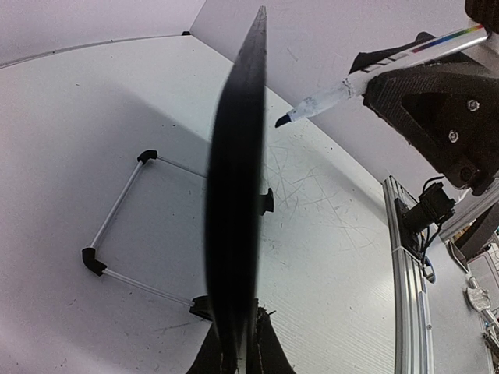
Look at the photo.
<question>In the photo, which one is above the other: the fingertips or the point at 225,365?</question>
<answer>the fingertips</answer>
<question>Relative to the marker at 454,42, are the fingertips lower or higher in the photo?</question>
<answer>lower</answer>
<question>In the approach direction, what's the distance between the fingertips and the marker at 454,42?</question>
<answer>4.9 cm</answer>
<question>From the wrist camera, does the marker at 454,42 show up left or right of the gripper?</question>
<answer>right</answer>
